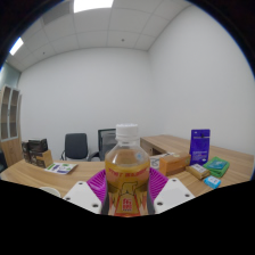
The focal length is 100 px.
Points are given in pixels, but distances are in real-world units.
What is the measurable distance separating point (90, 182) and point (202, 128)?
3.535 feet

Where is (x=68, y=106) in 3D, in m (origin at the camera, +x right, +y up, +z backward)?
(-1.005, 0.348, -1.447)

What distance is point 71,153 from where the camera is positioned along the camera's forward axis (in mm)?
1257

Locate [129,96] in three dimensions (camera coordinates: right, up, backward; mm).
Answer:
(19, 540, -1691)

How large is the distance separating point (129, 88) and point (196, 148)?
1.538 meters

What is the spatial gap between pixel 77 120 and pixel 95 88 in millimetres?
610

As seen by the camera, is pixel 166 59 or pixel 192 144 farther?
pixel 166 59

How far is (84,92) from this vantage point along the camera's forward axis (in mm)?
1505

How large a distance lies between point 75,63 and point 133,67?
1159 millimetres

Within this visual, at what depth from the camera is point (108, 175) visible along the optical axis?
99 millimetres

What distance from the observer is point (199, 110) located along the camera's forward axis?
0.821m

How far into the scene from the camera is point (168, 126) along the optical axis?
1.431 meters

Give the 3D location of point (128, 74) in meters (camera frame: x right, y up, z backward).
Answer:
(-0.001, 0.973, -1.670)

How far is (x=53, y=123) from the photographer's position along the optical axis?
1.387 meters

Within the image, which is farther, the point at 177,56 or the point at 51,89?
the point at 51,89

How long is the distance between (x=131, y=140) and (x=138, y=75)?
190.5 cm

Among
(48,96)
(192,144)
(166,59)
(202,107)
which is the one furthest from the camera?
(48,96)

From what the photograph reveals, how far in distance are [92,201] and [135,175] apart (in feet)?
0.164

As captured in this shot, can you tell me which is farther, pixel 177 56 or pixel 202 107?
pixel 177 56

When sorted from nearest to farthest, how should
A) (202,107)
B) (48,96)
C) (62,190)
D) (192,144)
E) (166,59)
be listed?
1. (62,190)
2. (192,144)
3. (202,107)
4. (166,59)
5. (48,96)

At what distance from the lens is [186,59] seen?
0.821 meters

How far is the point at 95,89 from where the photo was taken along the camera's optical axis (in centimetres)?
154.4

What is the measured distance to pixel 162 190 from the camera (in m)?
0.075
